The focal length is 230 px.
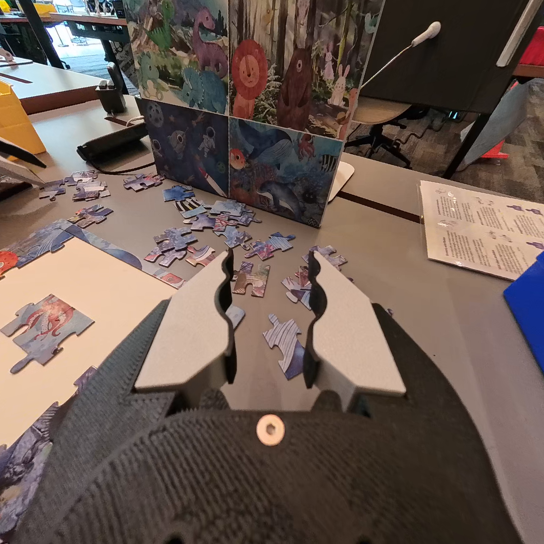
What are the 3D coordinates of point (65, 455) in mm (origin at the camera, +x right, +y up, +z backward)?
(-44, -39, -49)

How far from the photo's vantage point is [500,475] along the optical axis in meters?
0.157

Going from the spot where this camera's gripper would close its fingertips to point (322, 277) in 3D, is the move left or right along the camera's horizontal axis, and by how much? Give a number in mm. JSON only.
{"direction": "right", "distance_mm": 24}

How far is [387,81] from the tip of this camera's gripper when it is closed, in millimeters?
235

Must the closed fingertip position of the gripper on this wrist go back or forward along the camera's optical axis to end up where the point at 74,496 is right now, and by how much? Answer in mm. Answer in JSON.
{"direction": "back", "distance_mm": 109}

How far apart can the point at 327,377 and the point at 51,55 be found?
1841mm

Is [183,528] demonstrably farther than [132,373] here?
No

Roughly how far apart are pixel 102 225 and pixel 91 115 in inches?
19.53

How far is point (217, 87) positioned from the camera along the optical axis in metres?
0.279

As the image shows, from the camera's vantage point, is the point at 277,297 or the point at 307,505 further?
the point at 277,297

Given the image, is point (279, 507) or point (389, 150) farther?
point (389, 150)

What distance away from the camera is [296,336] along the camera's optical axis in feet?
0.712

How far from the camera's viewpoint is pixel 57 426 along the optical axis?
165 millimetres

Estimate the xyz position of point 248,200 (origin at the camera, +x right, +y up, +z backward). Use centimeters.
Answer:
(-3.6, 11.0, -35.0)

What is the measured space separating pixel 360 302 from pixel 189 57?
1.158 ft

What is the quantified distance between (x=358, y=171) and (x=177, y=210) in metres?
0.342

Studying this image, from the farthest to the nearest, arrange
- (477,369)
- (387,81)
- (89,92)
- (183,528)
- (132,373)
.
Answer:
(89,92) → (387,81) → (477,369) → (132,373) → (183,528)

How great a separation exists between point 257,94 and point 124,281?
0.261 m

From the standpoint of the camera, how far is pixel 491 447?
0.547 feet

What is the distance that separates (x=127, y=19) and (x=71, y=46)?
6.304 m

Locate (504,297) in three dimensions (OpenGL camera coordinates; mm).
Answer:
(260, -29, -255)

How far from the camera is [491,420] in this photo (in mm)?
178

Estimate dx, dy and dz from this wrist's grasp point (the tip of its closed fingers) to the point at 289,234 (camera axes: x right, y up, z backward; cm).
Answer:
(2.4, 3.7, -16.2)

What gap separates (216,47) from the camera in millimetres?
257

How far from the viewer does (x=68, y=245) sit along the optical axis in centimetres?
28.3

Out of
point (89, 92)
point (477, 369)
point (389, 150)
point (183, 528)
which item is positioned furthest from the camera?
point (389, 150)

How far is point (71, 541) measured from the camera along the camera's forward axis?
0.036 m
